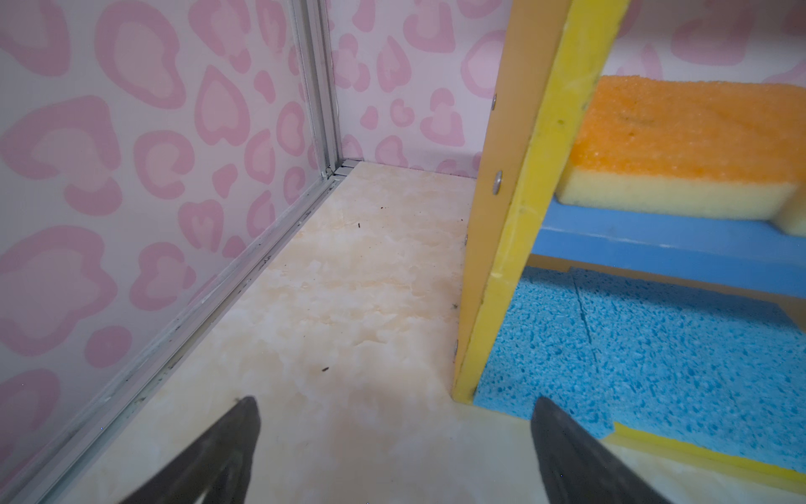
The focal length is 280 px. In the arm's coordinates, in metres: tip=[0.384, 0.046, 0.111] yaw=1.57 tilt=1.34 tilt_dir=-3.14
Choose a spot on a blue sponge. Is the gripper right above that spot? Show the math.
Blue sponge: pixel (632, 357)
Going straight down, the gripper lands at: (389, 496)
Gap right in the picture ≈ 0.165 m
Gap up in the picture ≈ 0.063 m
Picture right, in the arm's axes = (cos(yaw), sin(yaw)) = (cos(1.57), sin(1.57)) = (0.001, 1.000)
Picture up, in the arm's axes = (-sin(yaw), cos(yaw)) = (-1.000, 0.001)
Move = gap right * picture right + gap up * picture up = 0.165 * (0.001, 1.000) + 0.063 * (-1.000, 0.001) = (-0.063, 0.165) m
Goal = tip + move = (0.384, 0.046) + (-0.063, 0.165) = (0.321, 0.211) m
Distance to move = sqrt((-0.063)^2 + 0.165^2) = 0.177 m
Lined up (within 0.02 m)? 0.177 >= 0.02, so no
